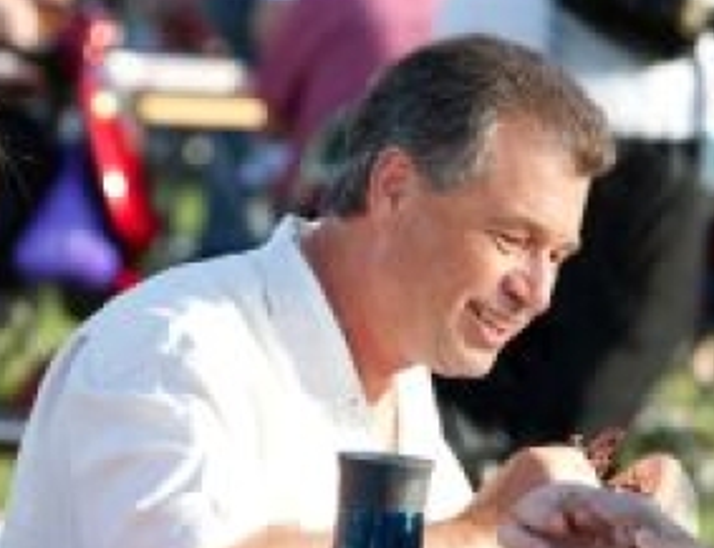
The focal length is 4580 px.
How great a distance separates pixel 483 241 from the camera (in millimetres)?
5086

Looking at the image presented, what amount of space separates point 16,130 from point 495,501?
203 inches

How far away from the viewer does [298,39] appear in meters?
11.2

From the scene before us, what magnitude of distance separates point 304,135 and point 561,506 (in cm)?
693

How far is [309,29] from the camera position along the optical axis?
36.6 feet

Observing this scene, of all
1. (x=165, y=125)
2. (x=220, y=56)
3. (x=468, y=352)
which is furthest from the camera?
(x=220, y=56)

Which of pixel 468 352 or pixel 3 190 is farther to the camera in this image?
pixel 3 190

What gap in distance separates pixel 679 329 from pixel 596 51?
72 centimetres

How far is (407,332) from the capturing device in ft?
16.7

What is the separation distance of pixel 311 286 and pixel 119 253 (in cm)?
563

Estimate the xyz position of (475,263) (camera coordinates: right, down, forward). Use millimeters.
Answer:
(131, -11, 5082)

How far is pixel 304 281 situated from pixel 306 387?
13 centimetres

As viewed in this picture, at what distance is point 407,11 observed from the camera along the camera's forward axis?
11.0 metres

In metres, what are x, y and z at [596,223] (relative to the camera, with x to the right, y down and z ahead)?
(0.45, -0.10, 8.68)

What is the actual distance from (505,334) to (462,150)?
23cm

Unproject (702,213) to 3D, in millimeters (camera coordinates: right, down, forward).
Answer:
(666, -117, 8834)

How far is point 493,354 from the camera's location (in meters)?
5.13

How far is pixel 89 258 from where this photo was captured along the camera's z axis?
34.7ft

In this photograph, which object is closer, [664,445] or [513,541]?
[513,541]

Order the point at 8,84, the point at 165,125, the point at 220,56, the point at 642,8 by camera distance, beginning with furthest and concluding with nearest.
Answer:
the point at 220,56 > the point at 165,125 > the point at 8,84 > the point at 642,8

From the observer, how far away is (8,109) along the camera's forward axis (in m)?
9.99

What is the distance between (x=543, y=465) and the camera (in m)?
4.75

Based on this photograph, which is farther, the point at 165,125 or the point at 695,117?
the point at 165,125
